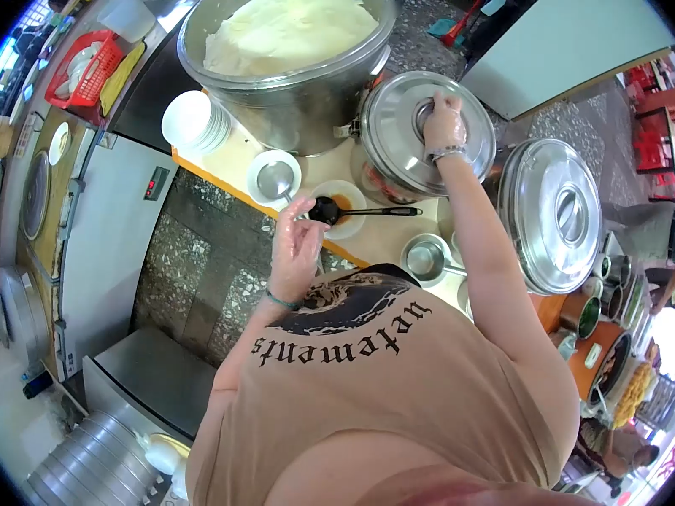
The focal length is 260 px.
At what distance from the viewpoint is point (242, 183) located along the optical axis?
0.767m

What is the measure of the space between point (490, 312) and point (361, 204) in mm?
543

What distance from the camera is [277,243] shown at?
33.4cm

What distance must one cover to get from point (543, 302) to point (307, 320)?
0.937m

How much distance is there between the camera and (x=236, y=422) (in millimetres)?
189

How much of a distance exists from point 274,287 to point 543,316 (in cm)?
100.0

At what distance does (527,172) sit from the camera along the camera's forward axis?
0.397m

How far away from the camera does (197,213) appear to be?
1.396 metres

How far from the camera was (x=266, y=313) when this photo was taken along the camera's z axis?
13.42 inches

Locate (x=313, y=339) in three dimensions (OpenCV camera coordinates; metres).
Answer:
(-0.025, 0.088, 0.255)

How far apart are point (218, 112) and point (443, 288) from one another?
88.5cm

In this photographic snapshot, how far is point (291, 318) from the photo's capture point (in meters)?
0.293

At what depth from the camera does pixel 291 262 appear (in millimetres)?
324

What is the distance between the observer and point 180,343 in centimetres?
141.2

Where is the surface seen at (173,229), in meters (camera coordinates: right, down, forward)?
(-1.036, -0.153, 1.399)

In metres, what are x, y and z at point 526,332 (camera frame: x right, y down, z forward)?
(0.205, 0.086, 0.217)
